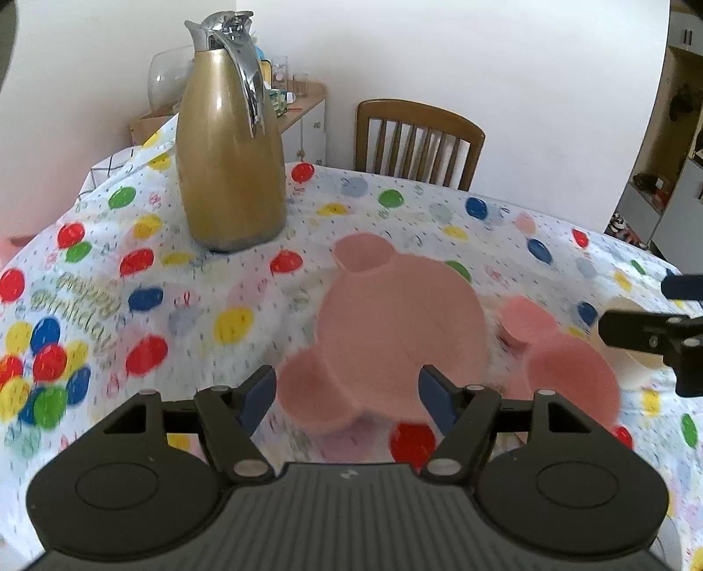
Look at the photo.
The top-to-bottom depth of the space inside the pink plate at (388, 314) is 1.0 in.
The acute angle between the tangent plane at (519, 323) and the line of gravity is 88 deg.
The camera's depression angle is 45 deg.
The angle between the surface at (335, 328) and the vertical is 58 deg.
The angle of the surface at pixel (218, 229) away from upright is 9 deg.
